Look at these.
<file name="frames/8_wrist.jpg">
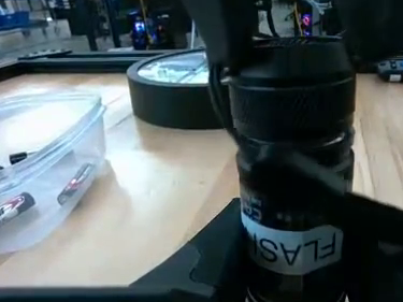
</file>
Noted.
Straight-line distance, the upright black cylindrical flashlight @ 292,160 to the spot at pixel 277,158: 0.3 cm.
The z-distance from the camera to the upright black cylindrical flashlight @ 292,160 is 6.8 cm.
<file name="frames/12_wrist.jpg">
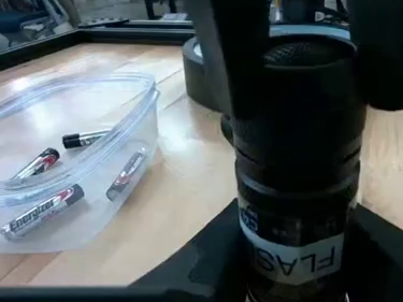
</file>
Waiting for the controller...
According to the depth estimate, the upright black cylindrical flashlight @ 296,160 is 6.4 cm from the camera.
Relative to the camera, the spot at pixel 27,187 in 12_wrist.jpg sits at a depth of 16.3 cm.
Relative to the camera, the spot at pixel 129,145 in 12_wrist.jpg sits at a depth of 24.3 cm.
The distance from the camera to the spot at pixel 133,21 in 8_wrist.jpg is 380.5 cm.
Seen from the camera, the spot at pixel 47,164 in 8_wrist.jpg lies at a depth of 19.6 cm.
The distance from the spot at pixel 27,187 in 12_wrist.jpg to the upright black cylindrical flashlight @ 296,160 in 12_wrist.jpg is 13.6 cm.
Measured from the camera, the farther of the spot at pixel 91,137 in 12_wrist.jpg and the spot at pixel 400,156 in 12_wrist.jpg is the spot at pixel 91,137 in 12_wrist.jpg.
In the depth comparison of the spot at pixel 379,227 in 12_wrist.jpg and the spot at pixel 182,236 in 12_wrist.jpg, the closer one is the spot at pixel 379,227 in 12_wrist.jpg.
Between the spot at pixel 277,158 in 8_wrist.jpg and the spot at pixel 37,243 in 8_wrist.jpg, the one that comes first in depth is the spot at pixel 277,158 in 8_wrist.jpg.
